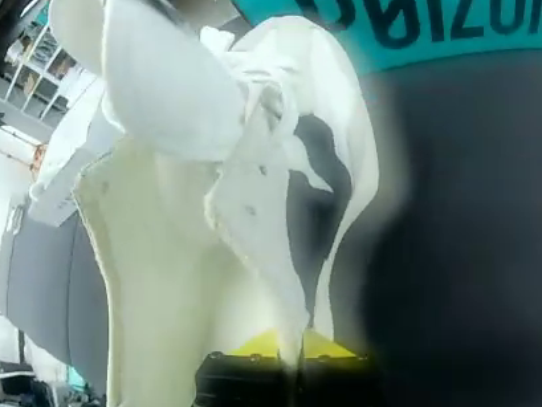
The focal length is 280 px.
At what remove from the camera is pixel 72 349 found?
1.369 feet

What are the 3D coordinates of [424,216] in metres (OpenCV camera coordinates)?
(0.125, 0.009, 0.204)

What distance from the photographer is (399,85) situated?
258mm

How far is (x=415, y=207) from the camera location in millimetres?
211

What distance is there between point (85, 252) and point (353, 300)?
51.4cm

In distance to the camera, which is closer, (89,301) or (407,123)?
(407,123)

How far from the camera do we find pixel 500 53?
207 mm

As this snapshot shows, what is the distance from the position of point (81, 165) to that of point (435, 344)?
0.576 meters

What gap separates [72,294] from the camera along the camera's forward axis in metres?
0.463

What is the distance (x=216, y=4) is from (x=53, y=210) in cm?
300.7

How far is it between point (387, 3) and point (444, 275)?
0.246m

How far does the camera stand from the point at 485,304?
0.511ft

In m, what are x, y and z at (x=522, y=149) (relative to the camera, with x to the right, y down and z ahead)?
(0.225, -0.056, 0.173)

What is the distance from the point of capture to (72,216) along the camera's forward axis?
0.567m

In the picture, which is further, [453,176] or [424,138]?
[424,138]

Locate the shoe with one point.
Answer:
(186, 235)

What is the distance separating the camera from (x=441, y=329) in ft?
0.548
